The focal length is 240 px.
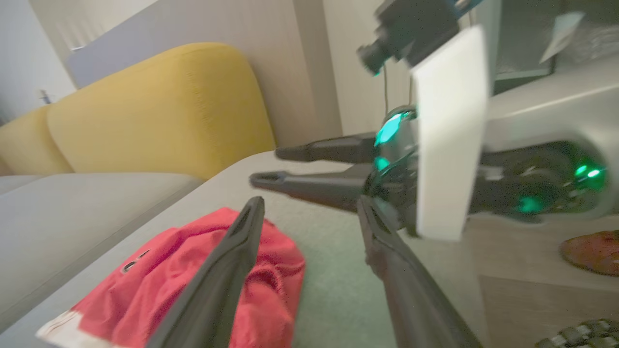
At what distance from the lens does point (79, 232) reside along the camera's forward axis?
484 mm

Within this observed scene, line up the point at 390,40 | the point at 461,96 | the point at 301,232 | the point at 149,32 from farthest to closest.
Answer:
the point at 149,32 → the point at 301,232 → the point at 390,40 → the point at 461,96

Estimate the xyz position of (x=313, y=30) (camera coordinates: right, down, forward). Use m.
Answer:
(0.013, -0.532, 0.803)

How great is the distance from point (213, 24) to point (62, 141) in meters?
0.993

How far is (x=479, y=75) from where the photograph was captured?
7.9cm

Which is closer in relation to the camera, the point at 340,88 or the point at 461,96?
the point at 461,96

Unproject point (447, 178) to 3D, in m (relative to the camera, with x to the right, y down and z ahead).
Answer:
(0.053, -0.002, 0.091)

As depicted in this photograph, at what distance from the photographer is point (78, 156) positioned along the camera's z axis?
43.49 inches

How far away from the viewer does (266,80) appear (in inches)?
33.36

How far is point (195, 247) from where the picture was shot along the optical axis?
0.644ft

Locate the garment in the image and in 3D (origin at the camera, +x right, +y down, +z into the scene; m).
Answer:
(159,285), at (-0.123, 0.083, 0.190)

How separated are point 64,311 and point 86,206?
17.88 inches

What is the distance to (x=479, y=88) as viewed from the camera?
0.257 ft

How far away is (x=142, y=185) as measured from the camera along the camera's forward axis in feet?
2.181

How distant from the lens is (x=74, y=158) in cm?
114.1

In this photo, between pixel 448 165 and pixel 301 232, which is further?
pixel 301 232

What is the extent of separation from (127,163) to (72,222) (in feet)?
1.534

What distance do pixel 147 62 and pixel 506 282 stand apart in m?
1.238
